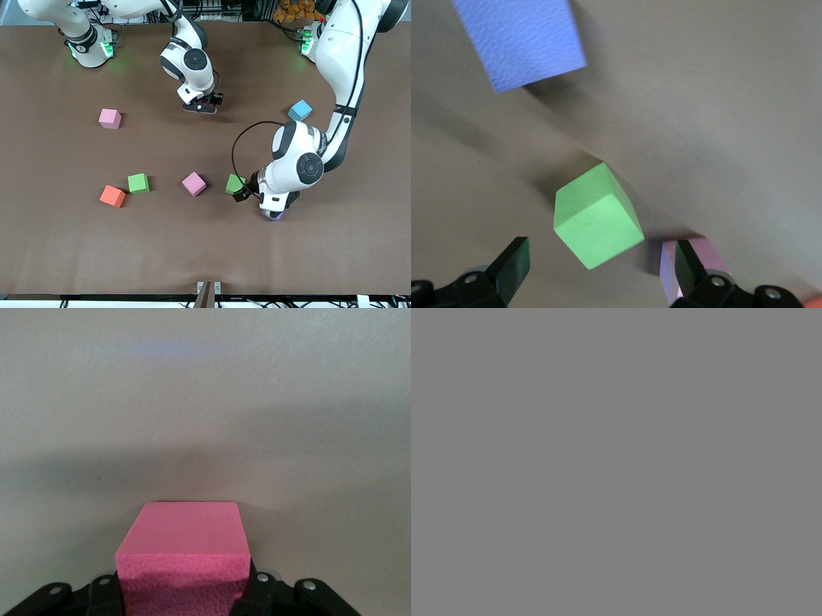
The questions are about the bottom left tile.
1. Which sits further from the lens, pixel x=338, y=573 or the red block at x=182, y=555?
pixel x=338, y=573
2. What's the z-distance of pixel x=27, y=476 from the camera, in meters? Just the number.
0.167
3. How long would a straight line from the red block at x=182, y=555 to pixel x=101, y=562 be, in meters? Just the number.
0.107
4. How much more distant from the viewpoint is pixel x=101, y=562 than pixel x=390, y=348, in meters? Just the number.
0.046
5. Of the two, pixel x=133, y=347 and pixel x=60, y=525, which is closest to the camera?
pixel x=133, y=347
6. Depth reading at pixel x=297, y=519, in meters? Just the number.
0.163
